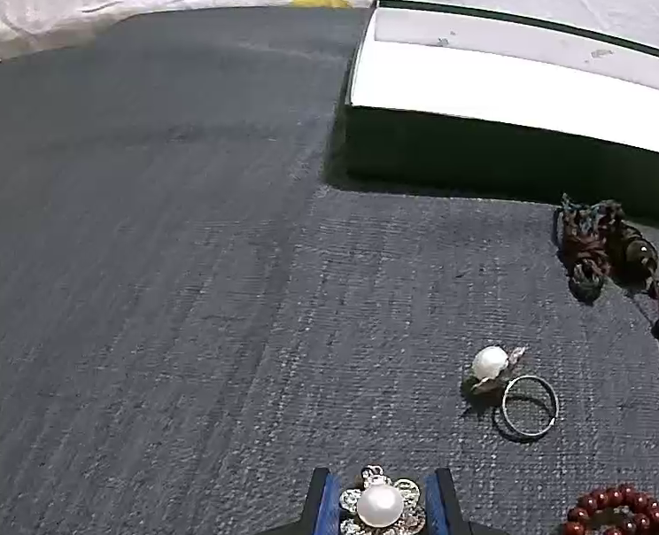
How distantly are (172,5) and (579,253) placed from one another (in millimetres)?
582

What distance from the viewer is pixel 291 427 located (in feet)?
0.473

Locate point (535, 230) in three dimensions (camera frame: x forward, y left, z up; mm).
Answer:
(211, -83, 17)

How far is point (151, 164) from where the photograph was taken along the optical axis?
0.813ft

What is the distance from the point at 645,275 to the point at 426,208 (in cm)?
9.2

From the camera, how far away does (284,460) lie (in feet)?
0.447

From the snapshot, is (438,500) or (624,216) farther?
(624,216)

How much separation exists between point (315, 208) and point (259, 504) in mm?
124

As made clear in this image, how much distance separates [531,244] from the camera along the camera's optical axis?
0.675 feet

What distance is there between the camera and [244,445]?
13.9 cm

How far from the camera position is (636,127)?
0.305 metres

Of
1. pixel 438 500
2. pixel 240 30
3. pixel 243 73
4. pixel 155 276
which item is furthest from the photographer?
pixel 240 30

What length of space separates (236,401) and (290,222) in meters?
0.083

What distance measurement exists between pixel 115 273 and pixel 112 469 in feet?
0.265

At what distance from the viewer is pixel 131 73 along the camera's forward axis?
1.113 feet

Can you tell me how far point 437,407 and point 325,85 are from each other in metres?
0.225

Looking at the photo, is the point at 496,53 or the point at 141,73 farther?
the point at 496,53

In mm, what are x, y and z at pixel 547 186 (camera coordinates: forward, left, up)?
(223, -93, 38)

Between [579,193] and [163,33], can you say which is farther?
[163,33]

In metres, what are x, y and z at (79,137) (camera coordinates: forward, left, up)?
(0.273, 0.137, 0.075)

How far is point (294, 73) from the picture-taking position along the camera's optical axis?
0.330 m

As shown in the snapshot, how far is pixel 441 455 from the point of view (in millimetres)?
137

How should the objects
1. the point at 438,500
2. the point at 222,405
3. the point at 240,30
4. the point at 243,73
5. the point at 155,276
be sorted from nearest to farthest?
the point at 438,500, the point at 222,405, the point at 155,276, the point at 243,73, the point at 240,30
